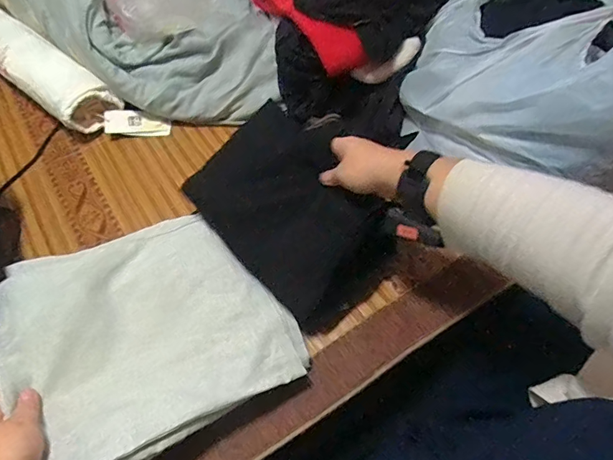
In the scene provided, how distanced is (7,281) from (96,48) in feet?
1.397

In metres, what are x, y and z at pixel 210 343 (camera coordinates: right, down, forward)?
(-0.114, 0.134, 0.521)

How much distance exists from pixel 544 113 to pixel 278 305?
371 millimetres

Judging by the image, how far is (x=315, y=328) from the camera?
1.898 feet

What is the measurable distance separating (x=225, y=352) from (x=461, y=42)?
1.626 ft

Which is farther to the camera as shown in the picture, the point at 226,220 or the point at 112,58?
the point at 112,58

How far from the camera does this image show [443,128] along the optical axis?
58.9 cm

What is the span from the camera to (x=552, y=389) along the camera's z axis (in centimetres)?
46.3

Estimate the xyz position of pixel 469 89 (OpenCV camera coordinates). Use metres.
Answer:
(0.198, -0.171, 0.565)

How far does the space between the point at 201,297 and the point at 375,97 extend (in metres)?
0.390

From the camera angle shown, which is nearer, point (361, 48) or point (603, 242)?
point (603, 242)

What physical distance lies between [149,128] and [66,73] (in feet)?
0.519

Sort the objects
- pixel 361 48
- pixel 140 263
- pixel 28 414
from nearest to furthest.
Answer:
pixel 28 414 < pixel 140 263 < pixel 361 48

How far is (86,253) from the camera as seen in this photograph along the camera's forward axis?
58.3 cm

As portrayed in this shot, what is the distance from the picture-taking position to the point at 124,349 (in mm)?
513

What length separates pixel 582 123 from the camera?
493mm

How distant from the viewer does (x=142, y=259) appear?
0.589 metres

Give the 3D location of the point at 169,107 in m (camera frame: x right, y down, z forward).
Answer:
(-0.236, -0.208, 0.767)

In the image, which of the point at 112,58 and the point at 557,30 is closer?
the point at 557,30

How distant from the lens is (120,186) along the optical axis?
0.716 metres

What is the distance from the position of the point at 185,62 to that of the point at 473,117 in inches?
18.63

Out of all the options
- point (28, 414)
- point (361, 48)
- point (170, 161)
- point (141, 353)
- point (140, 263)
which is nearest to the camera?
point (28, 414)

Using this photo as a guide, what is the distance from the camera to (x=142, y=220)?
2.221 feet
